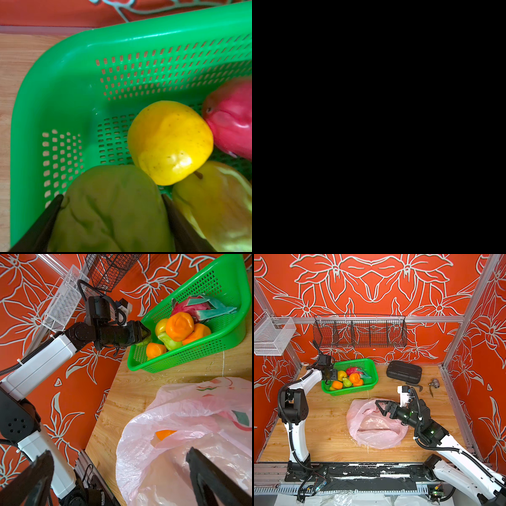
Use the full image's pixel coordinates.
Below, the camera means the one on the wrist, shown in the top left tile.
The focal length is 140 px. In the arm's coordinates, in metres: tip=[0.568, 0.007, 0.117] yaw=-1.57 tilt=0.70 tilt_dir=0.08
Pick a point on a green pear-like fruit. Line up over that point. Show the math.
Green pear-like fruit: at (111, 218)
Going straight down, the gripper lands at: (109, 202)
Error right in the image ≈ 0.003 m
Error up in the image ≈ 0.003 m
Image right, in the arm's axes = (cos(yaw), sin(yaw)) = (cos(-1.57), sin(-1.57)) = (0.001, -1.000)
Image up, in the arm's axes = (-sin(yaw), cos(yaw)) = (1.000, 0.001)
Move = error right · image right + error up · image up = 0.003 · (0.001, -1.000) + 0.003 · (1.000, 0.001) = (0.003, -0.003) m
New position = tip + move = (0.568, 0.007) + (0.003, -0.003) = (0.571, 0.004) m
Distance to move = √(0.003² + (-0.003)²) = 0.004 m
Lined up already (within 0.02 m)? 0.004 < 0.02, so yes
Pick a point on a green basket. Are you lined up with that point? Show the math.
Green basket: at (59, 65)
Going straight down, the gripper lands at: (109, 202)
Error right in the image ≈ -0.041 m
Error up in the image ≈ 0.096 m
Image right, in the arm's axes = (cos(yaw), sin(yaw)) = (cos(-1.57), sin(-1.57)) = (0.001, -1.000)
Image up, in the arm's axes = (-sin(yaw), cos(yaw)) = (1.000, 0.001)
Move = error right · image right + error up · image up = -0.041 · (0.001, -1.000) + 0.096 · (1.000, 0.001) = (0.096, 0.041) m
New position = tip + move = (0.568, 0.007) + (0.096, 0.041) = (0.664, 0.048) m
Distance to move = √(0.096² + 0.041²) = 0.104 m
Lined up (within 0.02 m)? 0.104 ≥ 0.02, so no
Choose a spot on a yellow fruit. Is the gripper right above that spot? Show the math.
Yellow fruit: at (170, 142)
Going straight down, the gripper lands at: (109, 202)
Error right in the image ≈ 0.048 m
Error up in the image ≈ 0.038 m
Image right, in the arm's axes = (cos(yaw), sin(yaw)) = (cos(-1.57), sin(-1.57)) = (0.001, -1.000)
Image up, in the arm's axes = (-sin(yaw), cos(yaw)) = (1.000, 0.001)
Move = error right · image right + error up · image up = 0.048 · (0.001, -1.000) + 0.038 · (1.000, 0.001) = (0.038, -0.048) m
New position = tip + move = (0.568, 0.007) + (0.038, -0.048) = (0.606, -0.041) m
Distance to move = √(0.038² + (-0.048)²) = 0.061 m
Lined up (within 0.02 m)? 0.061 ≥ 0.02, so no
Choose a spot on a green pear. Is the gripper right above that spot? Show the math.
Green pear: at (220, 207)
Going straight down, the gripper lands at: (109, 202)
Error right in the image ≈ 0.085 m
Error up in the image ≈ -0.009 m
Image right, in the arm's axes = (cos(yaw), sin(yaw)) = (cos(-1.57), sin(-1.57)) = (0.001, -1.000)
Image up, in the arm's axes = (-sin(yaw), cos(yaw)) = (1.000, 0.001)
Move = error right · image right + error up · image up = 0.085 · (0.001, -1.000) + (-0.009) · (1.000, 0.001) = (-0.009, -0.085) m
New position = tip + move = (0.568, 0.007) + (-0.009, -0.085) = (0.559, -0.078) m
Distance to move = √((-0.009)² + (-0.085)²) = 0.085 m
Lined up (within 0.02 m)? 0.085 ≥ 0.02, so no
